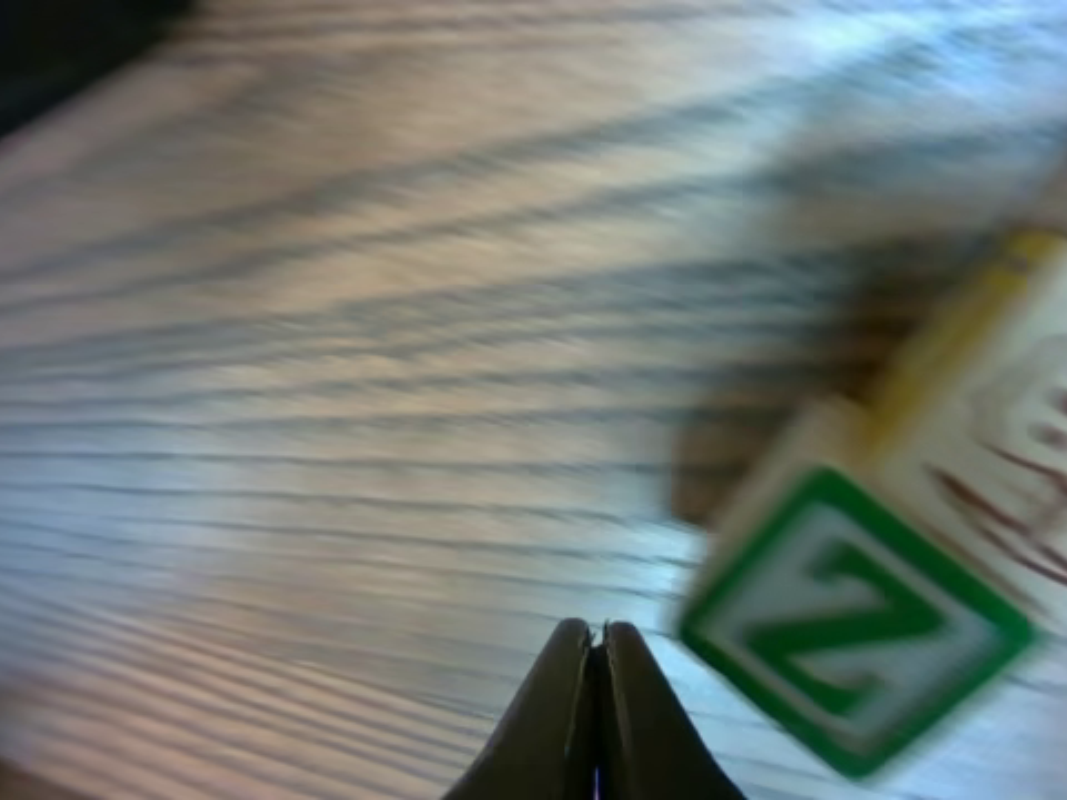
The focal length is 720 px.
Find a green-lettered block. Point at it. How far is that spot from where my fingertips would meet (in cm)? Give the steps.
Where the fingertips would meet: pixel (592, 660), depth: about 9.5 cm
Green-lettered block: pixel (845, 623), depth: about 7.9 cm
Ahead = object depth - fingertip depth = 7.9 - 9.5 = -1.6 cm
Right of the fingertips: about 2.8 cm
Down from the fingertips: about -1.0 cm
Total distance = sqrt(ahead^2 + right^2 + down^2) = sqrt((-1.6)^2 + 2.8^2 + (-1.0)^2) = 3.4 cm
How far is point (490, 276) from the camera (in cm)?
11.7
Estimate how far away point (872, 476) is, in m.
0.075
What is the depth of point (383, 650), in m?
0.146
